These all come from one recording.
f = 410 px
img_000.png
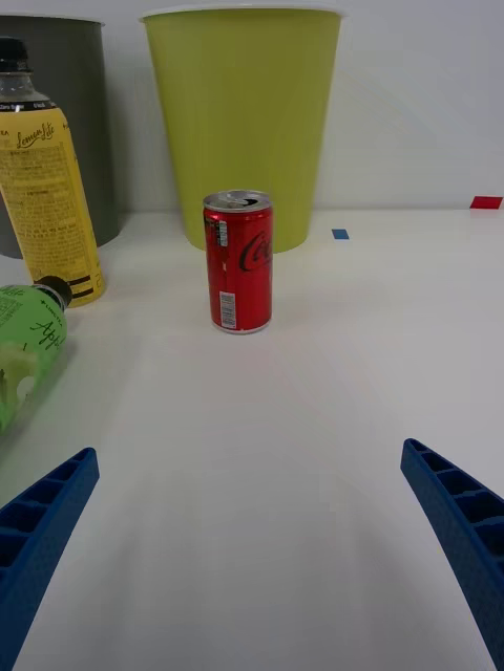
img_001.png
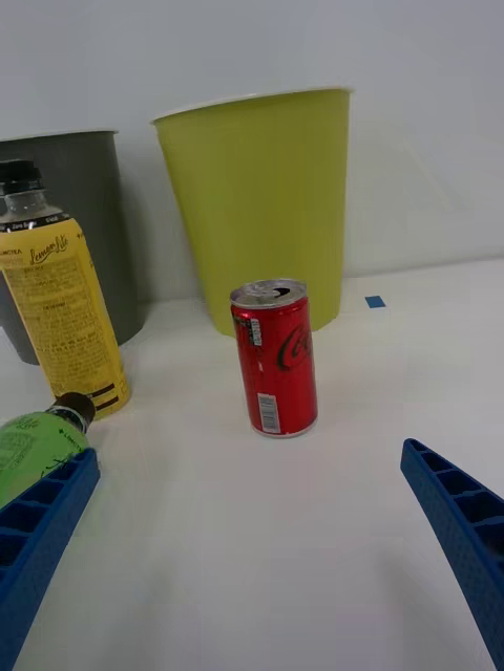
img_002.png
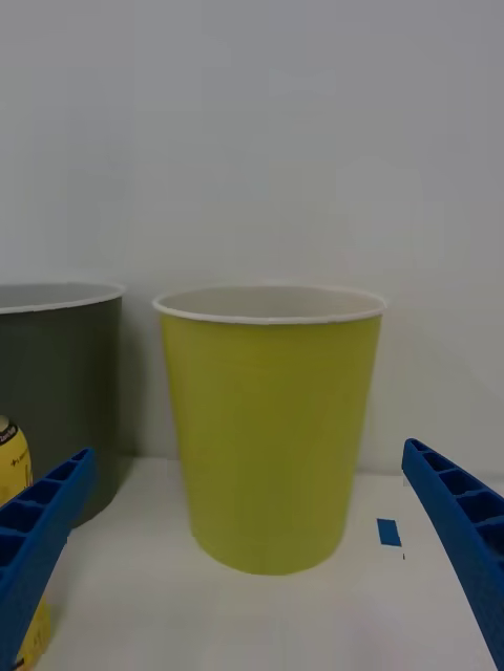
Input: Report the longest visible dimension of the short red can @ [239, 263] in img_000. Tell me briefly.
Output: I'd say 4.4 inches.
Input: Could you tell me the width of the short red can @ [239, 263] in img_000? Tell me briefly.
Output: It's about 1.9 inches across.
